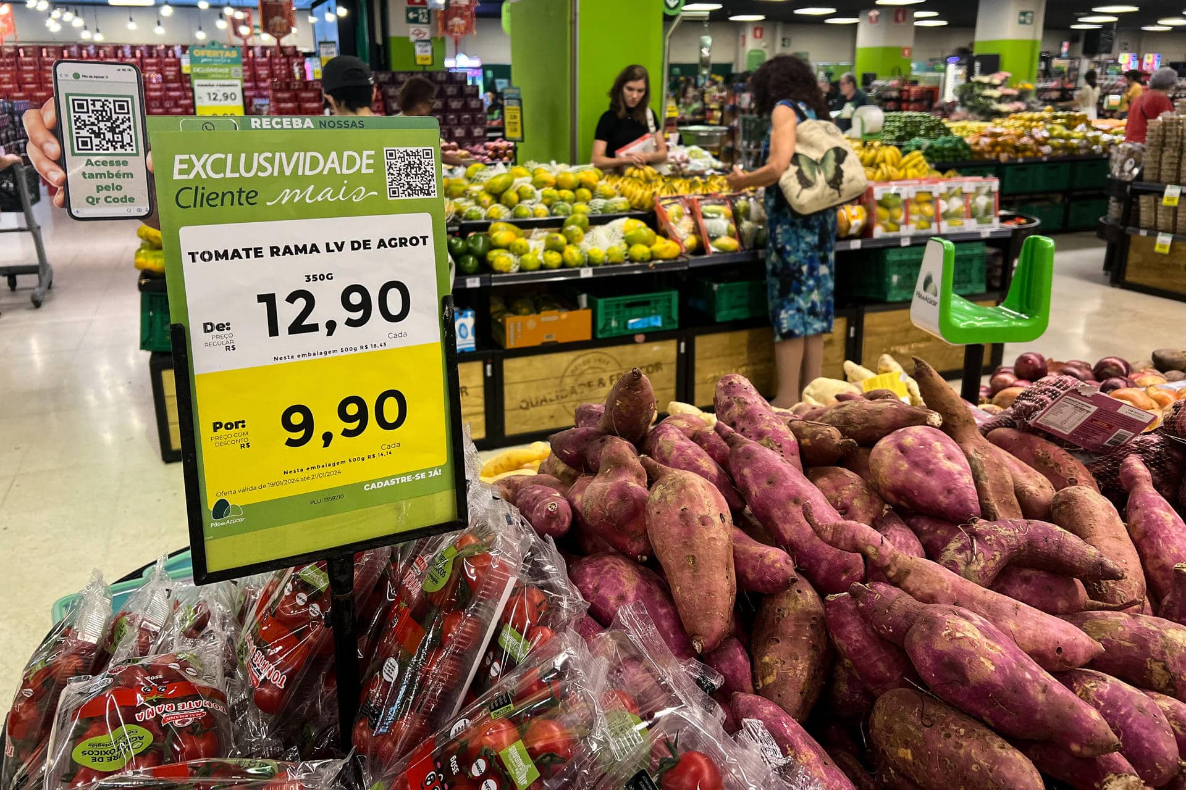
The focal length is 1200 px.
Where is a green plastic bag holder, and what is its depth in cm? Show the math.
Location: (979, 316)
Opposite edges: (915, 324), (1051, 284)
Apparent size = sqrt((1051 - 915)**2 + (324 - 284)**2) = 142 px
Actual size ~ 31.2 cm
Depth = focal length * actual size / apparent size = 1200 * 31.2 / 142 = 263.7 cm
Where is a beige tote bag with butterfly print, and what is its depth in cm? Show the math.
Location: (821, 168)
Opposite edges: (817, 121), (824, 208)
Apparent size = sqrt((824 - 817)**2 + (208 - 121)**2) = 87 px
Actual size ~ 33.5 cm
Depth = focal length * actual size / apparent size = 1200 * 33.5 / 87 = 462.1 cm
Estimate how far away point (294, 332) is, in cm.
174.8
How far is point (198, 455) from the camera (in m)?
1.724
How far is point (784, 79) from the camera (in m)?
4.551
